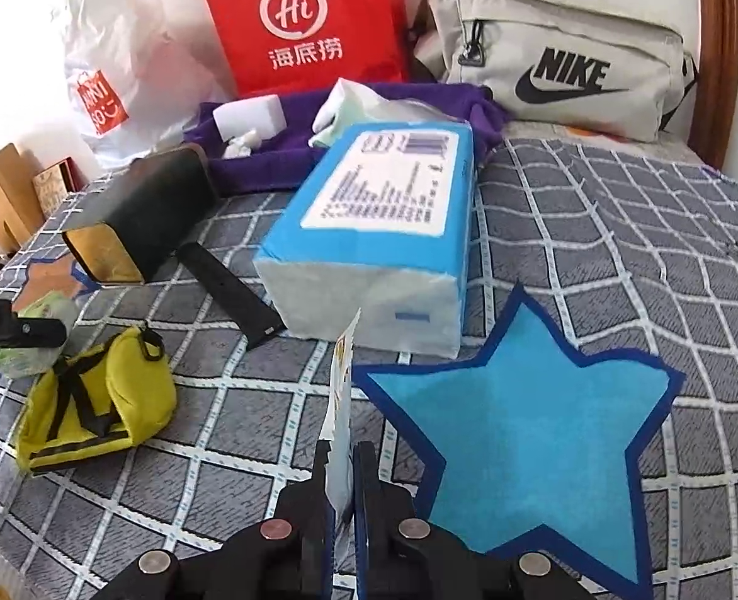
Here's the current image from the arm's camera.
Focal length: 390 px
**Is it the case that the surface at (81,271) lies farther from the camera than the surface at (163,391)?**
Yes.

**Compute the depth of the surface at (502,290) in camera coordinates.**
20.6 cm.

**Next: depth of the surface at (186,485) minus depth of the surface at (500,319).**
-4.7 cm.

